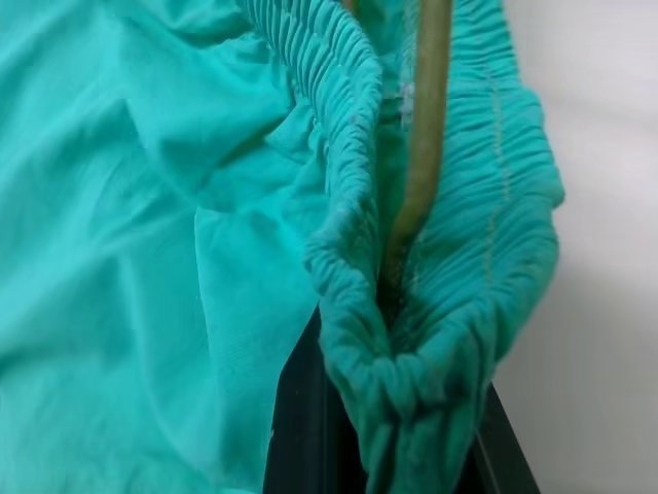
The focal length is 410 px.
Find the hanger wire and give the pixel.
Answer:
(427,134)

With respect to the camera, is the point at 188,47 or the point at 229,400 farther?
the point at 188,47

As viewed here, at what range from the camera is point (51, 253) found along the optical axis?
0.136 m

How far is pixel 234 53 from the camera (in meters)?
0.122

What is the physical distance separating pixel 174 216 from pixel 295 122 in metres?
0.047

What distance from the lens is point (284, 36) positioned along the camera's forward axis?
111 millimetres

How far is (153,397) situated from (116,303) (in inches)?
1.27

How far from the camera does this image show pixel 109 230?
13.0 centimetres

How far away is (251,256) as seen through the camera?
0.106 metres

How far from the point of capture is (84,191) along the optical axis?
13.8 centimetres

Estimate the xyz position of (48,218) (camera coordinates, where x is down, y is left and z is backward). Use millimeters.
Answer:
(-10, 96, -140)

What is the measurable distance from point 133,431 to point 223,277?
0.171 feet

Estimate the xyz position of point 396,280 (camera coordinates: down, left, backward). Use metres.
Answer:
(0.006, -0.013, -0.074)

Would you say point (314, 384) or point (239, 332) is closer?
point (314, 384)

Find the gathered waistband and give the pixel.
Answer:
(412, 341)

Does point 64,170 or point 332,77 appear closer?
point 332,77

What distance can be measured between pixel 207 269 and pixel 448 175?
0.212 ft

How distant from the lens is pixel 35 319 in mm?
127

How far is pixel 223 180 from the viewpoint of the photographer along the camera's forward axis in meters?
0.117
